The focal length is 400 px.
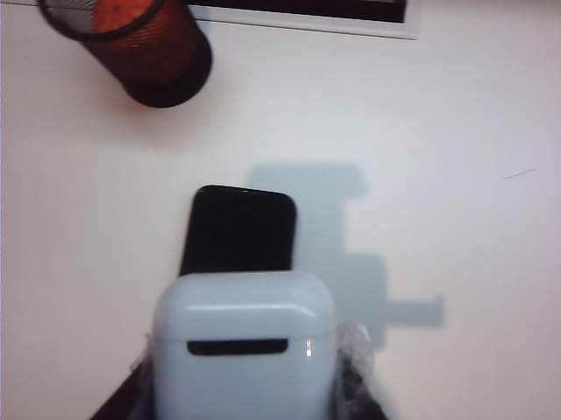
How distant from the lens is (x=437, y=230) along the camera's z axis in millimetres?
292

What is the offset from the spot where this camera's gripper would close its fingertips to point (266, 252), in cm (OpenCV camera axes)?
(-0.5, -0.5, 19.6)

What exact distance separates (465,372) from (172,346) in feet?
0.818

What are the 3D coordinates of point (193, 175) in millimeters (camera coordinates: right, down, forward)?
(-75, -27, 322)

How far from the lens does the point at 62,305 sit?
311mm

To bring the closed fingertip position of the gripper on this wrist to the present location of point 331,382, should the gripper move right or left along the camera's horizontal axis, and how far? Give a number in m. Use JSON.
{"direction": "right", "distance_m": 0.019}

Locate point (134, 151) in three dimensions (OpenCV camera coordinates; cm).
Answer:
(-12.6, -4.7, 33.3)

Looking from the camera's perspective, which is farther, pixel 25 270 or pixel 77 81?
pixel 77 81

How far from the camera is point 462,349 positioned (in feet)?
0.896

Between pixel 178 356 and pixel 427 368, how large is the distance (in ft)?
0.775

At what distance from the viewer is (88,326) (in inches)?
12.01

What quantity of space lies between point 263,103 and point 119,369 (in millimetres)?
233

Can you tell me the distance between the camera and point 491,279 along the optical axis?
281 mm

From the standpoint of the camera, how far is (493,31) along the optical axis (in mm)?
321

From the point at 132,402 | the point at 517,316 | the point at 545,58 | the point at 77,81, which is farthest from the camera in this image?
the point at 77,81

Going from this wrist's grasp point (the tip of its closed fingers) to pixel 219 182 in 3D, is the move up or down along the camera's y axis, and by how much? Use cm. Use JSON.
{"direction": "up", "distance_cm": 5.8}

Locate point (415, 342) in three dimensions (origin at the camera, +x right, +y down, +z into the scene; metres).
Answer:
(0.090, 0.093, 0.277)

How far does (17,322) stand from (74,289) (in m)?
0.051

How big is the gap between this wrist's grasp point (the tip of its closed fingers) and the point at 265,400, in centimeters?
1.3

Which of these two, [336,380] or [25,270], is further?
[25,270]

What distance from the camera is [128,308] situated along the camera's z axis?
12.00 inches

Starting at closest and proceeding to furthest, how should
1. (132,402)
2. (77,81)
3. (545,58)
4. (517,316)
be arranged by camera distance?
(132,402) → (517,316) → (545,58) → (77,81)

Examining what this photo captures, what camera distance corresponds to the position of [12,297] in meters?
0.317

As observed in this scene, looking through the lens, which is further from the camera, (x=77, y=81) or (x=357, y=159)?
(x=77, y=81)

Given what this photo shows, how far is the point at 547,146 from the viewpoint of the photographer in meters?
0.297

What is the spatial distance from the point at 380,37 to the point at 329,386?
312 mm

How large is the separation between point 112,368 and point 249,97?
0.235m
